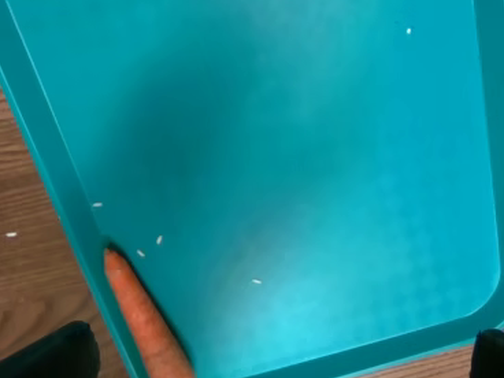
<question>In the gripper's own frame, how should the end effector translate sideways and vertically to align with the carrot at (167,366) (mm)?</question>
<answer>It's 82 mm left and 173 mm down.</answer>
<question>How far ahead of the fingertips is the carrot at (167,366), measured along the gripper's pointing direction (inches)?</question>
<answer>That'd be 6 in.</answer>
